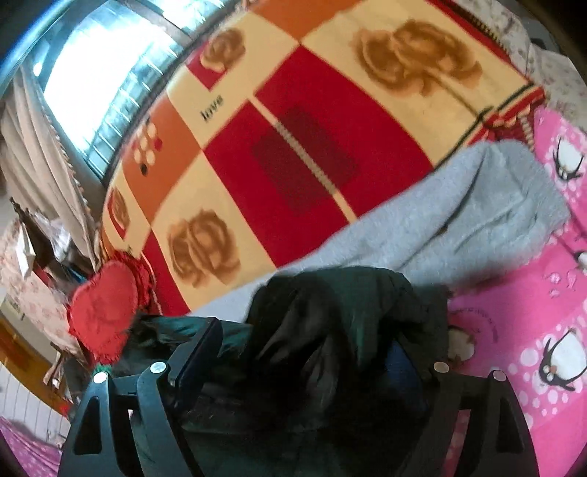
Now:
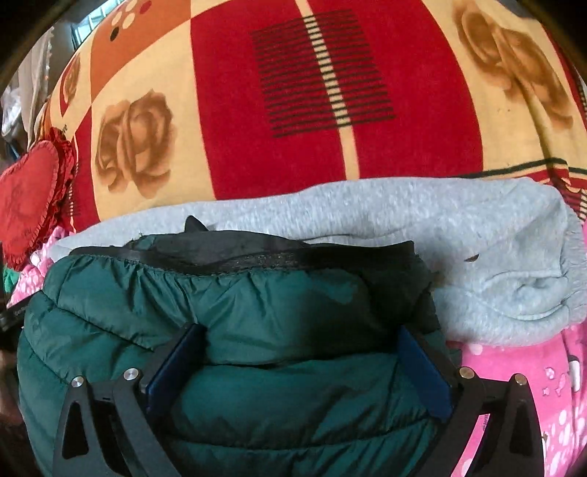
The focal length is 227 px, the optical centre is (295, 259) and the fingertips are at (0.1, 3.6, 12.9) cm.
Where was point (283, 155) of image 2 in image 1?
[305, 226]
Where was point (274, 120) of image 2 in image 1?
[291, 205]
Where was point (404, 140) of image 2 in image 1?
[372, 181]
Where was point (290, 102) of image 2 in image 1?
[295, 190]
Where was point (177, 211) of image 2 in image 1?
[254, 284]
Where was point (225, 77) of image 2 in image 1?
[247, 187]
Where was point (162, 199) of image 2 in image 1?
[240, 281]
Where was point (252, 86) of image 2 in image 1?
[267, 187]
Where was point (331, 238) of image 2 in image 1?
[349, 263]
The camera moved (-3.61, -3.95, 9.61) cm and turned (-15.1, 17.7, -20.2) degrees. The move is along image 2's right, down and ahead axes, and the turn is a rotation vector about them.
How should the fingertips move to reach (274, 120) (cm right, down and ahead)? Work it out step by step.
Match in image 1: (291, 205)
Lens distortion: too large to triangulate
Depth by eye ≈ 17.5 cm
Right of the camera ≈ -1.9 cm
Down from the camera ≈ -12.5 cm
From the fingertips = (right, down, depth) − fingertips = (-1.9, -12.5, 17.5) − (0.1, 3.6, 12.9) = (-2.0, -16.1, 4.6) cm
Between the fingers? no
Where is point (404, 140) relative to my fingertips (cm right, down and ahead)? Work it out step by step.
Match in image 1: (372, 181)
Lens distortion: too large to triangulate
Depth by eye ≈ 15.5 cm
Right of the camera ≈ 9.1 cm
Down from the camera ≈ -9.9 cm
From the fingertips = (right, down, depth) − fingertips = (9.1, -9.9, 15.5) − (0.1, 3.6, 12.9) = (9.0, -13.5, 2.6) cm
Between the fingers? no
